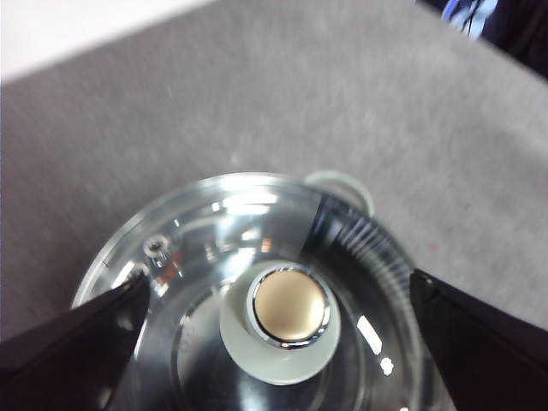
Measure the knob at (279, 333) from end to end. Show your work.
True size ≈ 6.7 cm
Edge pixels: (279, 260), (279, 384)
Apparent size = 384 − 260 = 124 px
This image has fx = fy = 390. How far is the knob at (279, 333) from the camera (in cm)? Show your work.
Distance = focal length × true size ÷ apparent size = 390 × 6.7 ÷ 124 = 21.1 cm
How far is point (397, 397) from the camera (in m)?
0.271
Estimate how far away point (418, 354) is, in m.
0.278
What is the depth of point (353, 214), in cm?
31.9
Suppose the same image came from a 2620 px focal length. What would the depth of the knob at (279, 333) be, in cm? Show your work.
Distance = focal length × true size ÷ apparent size = 2620 × 6.7 ÷ 124 = 141.6 cm
